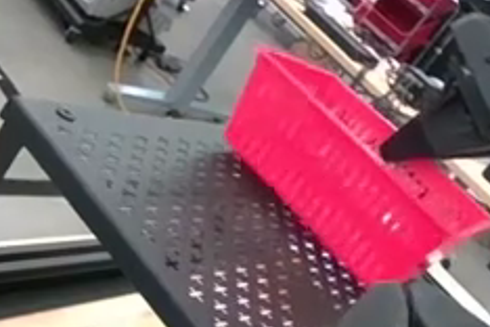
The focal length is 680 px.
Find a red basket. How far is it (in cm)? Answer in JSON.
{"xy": [386, 212], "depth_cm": 36.3}
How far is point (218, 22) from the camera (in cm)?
282.6
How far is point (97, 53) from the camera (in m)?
2.915
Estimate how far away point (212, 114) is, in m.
3.106
